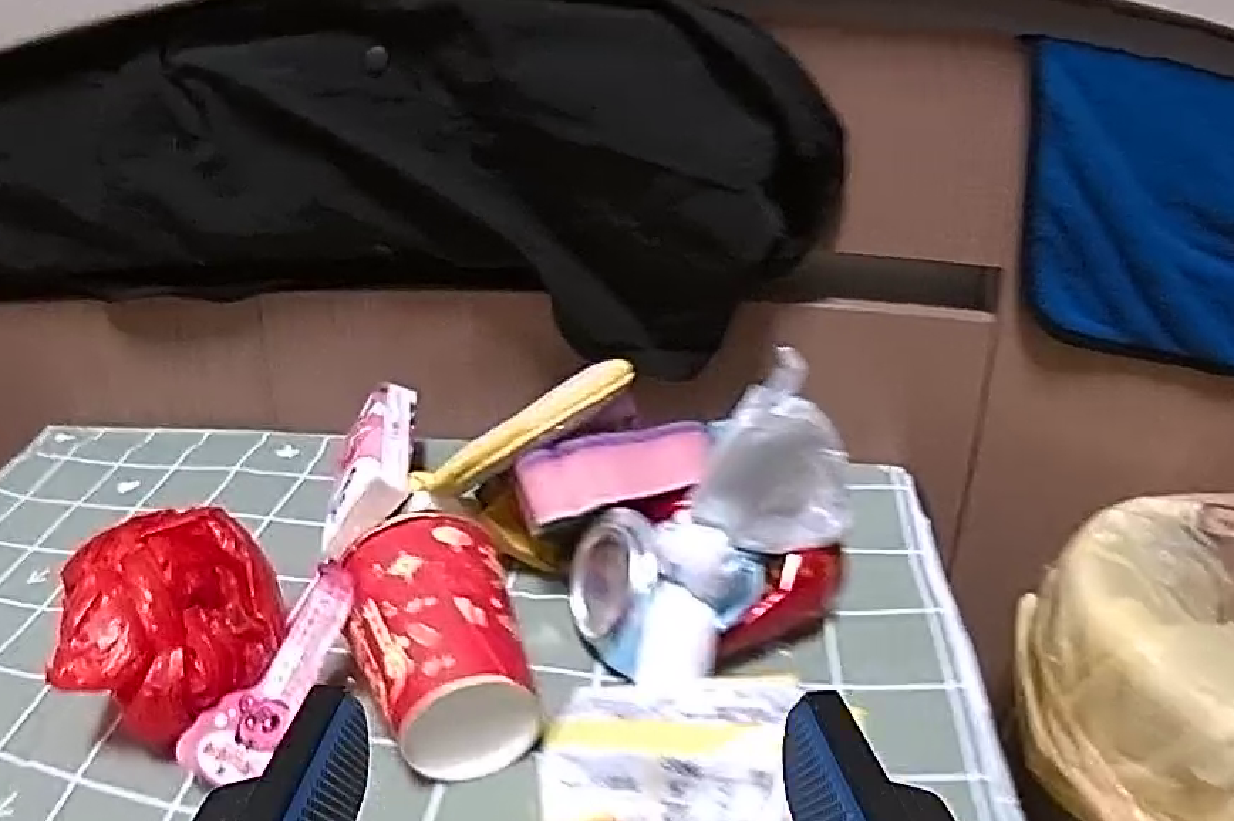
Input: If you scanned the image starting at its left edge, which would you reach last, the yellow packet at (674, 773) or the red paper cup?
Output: The yellow packet.
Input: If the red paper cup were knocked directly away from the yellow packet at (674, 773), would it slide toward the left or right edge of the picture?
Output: Left.
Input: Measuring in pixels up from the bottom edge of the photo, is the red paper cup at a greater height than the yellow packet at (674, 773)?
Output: Yes.
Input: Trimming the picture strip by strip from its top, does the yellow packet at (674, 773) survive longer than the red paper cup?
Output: Yes.
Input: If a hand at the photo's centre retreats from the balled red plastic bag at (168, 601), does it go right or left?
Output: Right.
